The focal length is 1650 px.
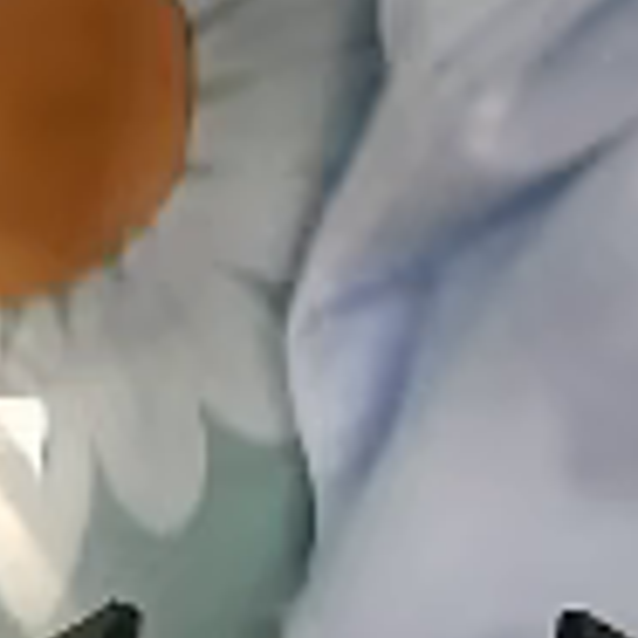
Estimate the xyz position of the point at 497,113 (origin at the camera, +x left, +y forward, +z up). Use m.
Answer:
(-0.023, 0.215, 0.027)

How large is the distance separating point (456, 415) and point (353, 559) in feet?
0.08

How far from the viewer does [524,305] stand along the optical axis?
23.7 cm

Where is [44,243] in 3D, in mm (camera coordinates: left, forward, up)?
(29, 179, 8)

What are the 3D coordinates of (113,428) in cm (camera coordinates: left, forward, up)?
(2.5, 19.8, -1.3)

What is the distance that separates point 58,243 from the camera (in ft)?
0.59

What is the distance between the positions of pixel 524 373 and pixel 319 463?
0.123ft

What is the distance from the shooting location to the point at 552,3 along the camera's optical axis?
21.3 cm

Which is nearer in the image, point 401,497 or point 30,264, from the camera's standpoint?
point 30,264

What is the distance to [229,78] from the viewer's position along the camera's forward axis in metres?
0.18

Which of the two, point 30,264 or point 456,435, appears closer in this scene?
point 30,264

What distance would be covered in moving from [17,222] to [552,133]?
81 mm

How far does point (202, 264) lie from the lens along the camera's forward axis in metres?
0.20

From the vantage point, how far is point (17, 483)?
19.1cm

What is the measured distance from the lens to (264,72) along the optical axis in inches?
7.39

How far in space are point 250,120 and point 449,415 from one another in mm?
66

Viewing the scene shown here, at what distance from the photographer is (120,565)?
210 mm

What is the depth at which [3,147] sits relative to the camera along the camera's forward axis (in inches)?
6.67

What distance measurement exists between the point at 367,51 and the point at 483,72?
0.02m

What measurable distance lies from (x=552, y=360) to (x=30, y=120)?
0.10m

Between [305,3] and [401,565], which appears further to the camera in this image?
[401,565]
